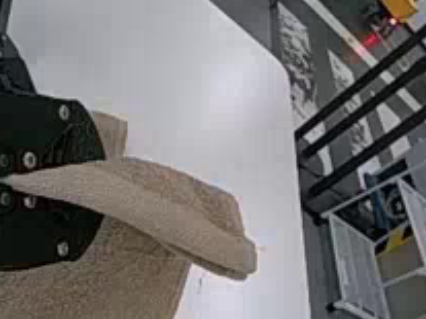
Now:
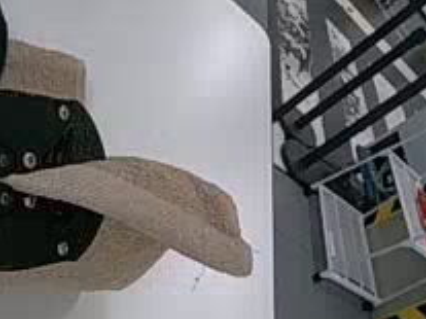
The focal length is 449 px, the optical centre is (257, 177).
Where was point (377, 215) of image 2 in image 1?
[388, 242]
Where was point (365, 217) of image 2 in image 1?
[376, 245]
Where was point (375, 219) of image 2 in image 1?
[386, 246]
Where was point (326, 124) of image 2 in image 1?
[332, 153]
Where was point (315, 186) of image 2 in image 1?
[325, 215]
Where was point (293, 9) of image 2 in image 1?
[295, 41]
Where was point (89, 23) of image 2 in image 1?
[125, 63]
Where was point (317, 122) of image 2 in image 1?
[324, 151]
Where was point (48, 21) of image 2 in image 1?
[89, 62]
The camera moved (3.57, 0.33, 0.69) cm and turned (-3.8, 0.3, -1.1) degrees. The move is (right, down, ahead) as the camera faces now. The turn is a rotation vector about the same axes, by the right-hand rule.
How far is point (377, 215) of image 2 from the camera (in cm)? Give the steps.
Match in image 1: (388, 242)
Lens distortion: small
With the camera's turn undone = (388, 242) rotated by (3.8, -0.3, 1.1) degrees = (384, 214)
Parallax in x = 384 − 377 = 7 px, too small to triangulate
Estimated depth ≈ 248.5 cm
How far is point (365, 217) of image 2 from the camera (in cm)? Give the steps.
Match in image 1: (376, 245)
Lens distortion: small
With the camera's turn undone = (376, 245) rotated by (3.8, -0.3, 1.1) degrees = (372, 217)
Parallax in x = 372 − 365 = 7 px, too small to triangulate
Estimated depth ≈ 252.6 cm
